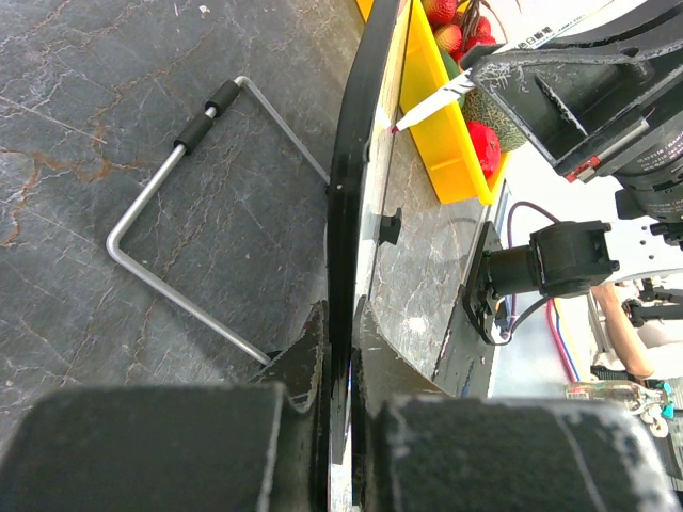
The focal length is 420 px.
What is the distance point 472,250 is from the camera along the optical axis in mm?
571

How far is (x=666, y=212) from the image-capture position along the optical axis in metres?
0.298

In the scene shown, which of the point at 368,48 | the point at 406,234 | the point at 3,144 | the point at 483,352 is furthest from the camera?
the point at 483,352

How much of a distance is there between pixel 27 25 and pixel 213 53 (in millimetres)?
101

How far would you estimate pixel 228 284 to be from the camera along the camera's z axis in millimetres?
231

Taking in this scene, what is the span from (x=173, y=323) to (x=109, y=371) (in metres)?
0.035

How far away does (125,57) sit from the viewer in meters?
0.207

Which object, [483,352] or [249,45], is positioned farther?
[483,352]

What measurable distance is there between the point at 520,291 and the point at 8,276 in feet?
1.741

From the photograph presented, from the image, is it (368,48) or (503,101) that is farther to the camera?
(503,101)

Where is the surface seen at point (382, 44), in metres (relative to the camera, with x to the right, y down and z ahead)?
(0.009, -0.055, 0.107)

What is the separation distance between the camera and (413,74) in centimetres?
43.7

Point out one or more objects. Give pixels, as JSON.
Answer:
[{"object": "bent wire stand", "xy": [146, 197]}]

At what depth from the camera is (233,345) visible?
22.5 cm

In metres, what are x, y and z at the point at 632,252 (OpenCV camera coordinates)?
(0.317, -0.005, 0.462)

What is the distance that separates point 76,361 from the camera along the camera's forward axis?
164 millimetres

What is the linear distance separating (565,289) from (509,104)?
0.334 meters

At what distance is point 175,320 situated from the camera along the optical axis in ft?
0.661
